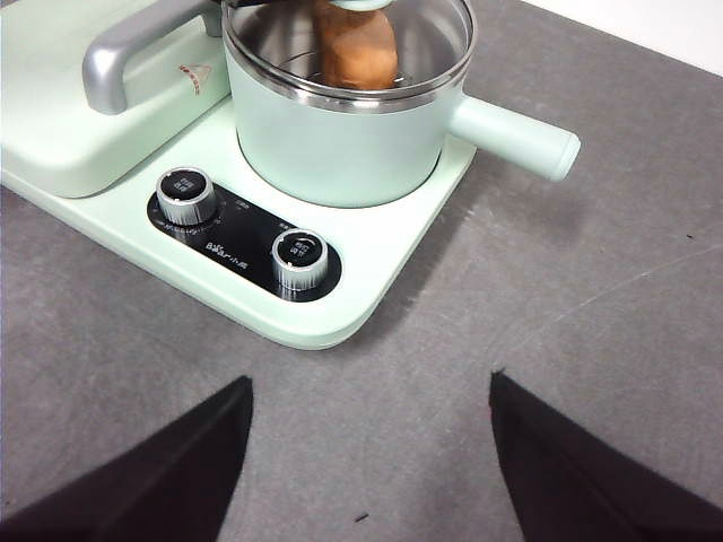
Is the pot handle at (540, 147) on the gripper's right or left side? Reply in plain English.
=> Right, no doubt.
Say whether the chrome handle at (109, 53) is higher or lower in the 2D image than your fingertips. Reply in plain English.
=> In the 2D image, the chrome handle at (109, 53) appears higher than the fingertips.
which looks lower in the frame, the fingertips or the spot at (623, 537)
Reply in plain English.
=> The spot at (623, 537) is lower in the frame.
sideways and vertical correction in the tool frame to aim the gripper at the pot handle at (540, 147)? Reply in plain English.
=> Move the gripper 103 millimetres to the right and 29 millimetres up.
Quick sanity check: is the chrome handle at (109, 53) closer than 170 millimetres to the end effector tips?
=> no
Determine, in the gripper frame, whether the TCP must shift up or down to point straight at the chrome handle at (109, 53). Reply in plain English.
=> Move up.
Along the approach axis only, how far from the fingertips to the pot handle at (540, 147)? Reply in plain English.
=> 213 millimetres from the fingertips.
